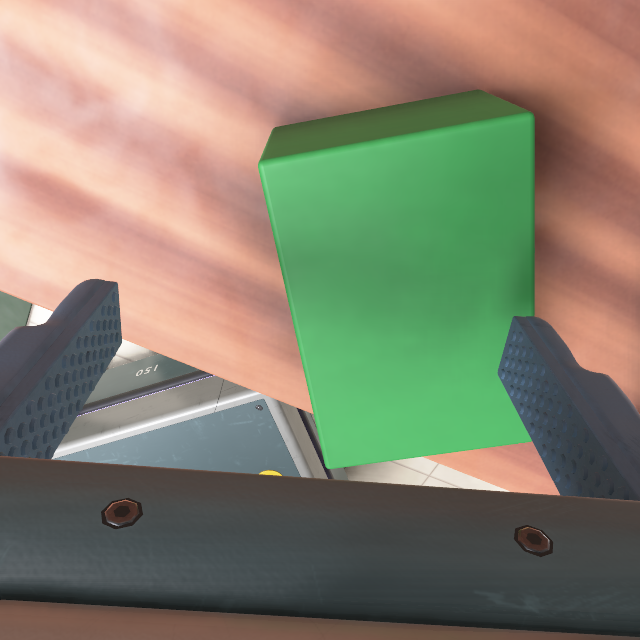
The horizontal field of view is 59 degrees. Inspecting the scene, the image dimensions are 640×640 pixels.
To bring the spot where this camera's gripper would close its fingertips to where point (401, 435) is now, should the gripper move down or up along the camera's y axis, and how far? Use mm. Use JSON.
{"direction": "down", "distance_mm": 40}

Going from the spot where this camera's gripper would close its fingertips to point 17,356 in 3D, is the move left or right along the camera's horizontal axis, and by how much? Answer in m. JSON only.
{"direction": "left", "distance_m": 0.061}

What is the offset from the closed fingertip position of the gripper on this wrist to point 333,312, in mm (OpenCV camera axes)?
(6, -5, 23)

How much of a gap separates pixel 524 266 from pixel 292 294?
0.074 m

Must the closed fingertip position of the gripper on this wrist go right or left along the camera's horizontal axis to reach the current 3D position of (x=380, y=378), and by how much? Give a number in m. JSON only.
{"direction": "right", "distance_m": 0.022}

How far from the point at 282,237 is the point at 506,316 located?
0.257 ft

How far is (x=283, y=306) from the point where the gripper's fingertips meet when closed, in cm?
9.1

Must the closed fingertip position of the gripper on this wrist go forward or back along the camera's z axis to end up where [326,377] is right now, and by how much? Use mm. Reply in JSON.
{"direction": "forward", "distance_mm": 35}

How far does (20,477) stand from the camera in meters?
0.072

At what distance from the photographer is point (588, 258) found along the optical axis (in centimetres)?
24.3

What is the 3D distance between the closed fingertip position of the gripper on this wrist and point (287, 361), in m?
0.105

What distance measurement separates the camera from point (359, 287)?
0.183m

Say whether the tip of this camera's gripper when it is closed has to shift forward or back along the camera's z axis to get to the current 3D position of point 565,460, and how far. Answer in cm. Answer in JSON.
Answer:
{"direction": "back", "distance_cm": 3.9}

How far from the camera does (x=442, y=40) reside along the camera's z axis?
0.667 ft

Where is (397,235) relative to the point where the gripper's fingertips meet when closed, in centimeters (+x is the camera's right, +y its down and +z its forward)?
(2.5, -2.9, 1.1)

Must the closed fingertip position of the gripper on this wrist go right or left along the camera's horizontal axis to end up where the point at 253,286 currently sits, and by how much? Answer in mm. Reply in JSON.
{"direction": "left", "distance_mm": 28}

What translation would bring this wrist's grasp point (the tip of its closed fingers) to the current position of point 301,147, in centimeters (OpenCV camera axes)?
(-0.4, -5.4, 0.7)

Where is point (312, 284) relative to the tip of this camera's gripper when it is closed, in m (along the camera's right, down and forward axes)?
(-0.001, -0.014, 0.018)

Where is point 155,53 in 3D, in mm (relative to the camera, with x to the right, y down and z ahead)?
(-59, -96, 205)

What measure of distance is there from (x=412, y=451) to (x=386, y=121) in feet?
0.390
